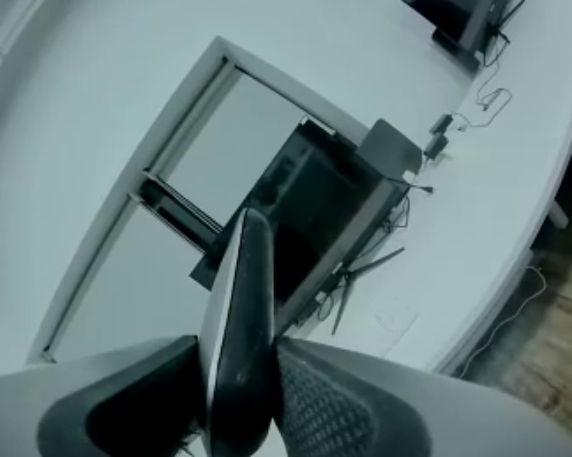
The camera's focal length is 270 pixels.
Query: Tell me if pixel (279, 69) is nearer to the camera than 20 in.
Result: no
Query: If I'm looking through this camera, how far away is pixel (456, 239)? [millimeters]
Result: 575
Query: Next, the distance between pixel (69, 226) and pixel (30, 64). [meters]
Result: 1.021
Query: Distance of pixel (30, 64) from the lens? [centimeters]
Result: 92.4
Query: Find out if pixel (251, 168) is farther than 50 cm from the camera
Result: yes
